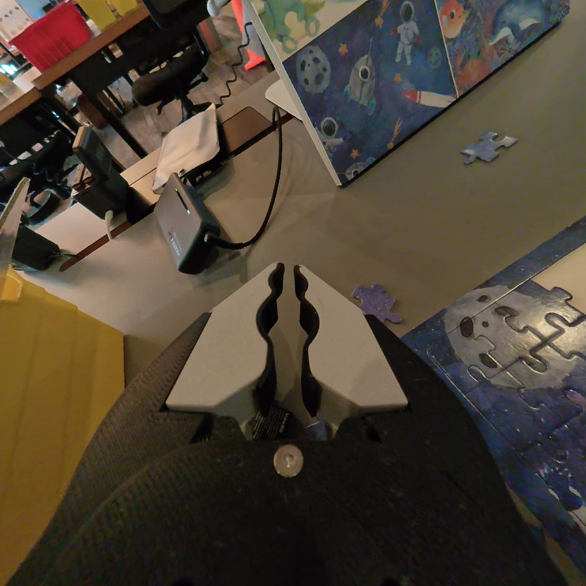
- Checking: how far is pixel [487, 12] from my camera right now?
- The camera is 0.231 m from pixel [487, 12].
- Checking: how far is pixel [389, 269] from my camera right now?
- The camera is 0.192 m from pixel [389, 269].
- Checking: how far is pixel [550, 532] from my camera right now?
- The camera is 0.108 m from pixel [550, 532].
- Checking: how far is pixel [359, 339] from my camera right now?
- The camera is 0.085 m from pixel [359, 339].
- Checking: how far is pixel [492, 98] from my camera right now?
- The camera is 0.241 m from pixel [492, 98].
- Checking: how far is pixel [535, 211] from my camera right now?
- The camera is 0.176 m from pixel [535, 211].
